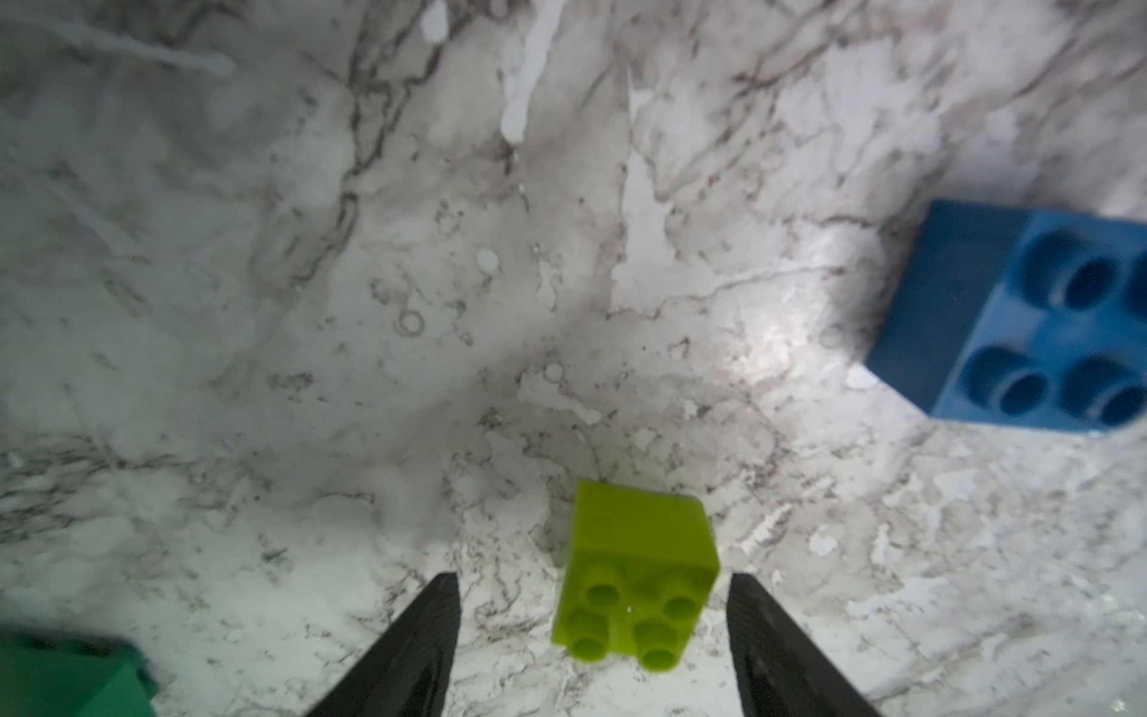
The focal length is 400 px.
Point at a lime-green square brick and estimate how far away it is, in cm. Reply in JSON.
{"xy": [643, 569], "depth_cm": 8.1}
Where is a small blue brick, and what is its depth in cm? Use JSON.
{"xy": [1013, 334], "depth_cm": 6.4}
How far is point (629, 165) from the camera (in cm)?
6.9
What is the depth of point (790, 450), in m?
0.09
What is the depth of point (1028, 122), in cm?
6.5
